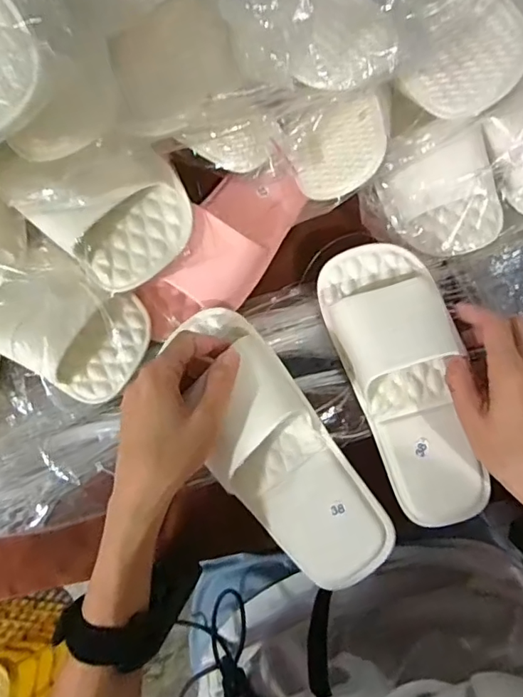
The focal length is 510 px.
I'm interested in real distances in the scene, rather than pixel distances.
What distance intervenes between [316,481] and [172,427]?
133 mm

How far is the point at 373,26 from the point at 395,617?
53.0 centimetres

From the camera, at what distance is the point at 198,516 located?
43.3cm

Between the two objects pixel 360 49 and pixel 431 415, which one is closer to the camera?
pixel 360 49

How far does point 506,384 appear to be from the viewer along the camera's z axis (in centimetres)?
34.0

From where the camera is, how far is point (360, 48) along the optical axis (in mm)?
360

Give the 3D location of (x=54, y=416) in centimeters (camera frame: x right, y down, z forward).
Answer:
(-16.8, 5.5, 42.8)

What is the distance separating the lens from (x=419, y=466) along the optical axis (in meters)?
0.40

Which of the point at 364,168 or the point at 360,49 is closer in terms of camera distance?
the point at 360,49

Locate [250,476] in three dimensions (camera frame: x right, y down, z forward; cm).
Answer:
(-0.8, 10.0, 40.5)

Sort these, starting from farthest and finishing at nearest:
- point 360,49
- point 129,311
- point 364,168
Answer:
1. point 129,311
2. point 364,168
3. point 360,49

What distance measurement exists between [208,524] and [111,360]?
0.16 metres

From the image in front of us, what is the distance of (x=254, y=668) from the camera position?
1.673 feet

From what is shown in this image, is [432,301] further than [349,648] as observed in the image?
No

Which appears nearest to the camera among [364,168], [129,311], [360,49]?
[360,49]

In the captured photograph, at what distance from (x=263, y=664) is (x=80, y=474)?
0.27 metres

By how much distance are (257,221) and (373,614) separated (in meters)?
0.41

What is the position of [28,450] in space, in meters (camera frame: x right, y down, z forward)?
(-0.185, 0.081, 0.420)

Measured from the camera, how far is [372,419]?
0.42 meters

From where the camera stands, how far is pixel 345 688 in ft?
1.40

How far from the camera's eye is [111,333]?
1.421 ft

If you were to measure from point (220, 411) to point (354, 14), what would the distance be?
1.034 feet

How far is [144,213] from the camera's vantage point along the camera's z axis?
1.412 feet
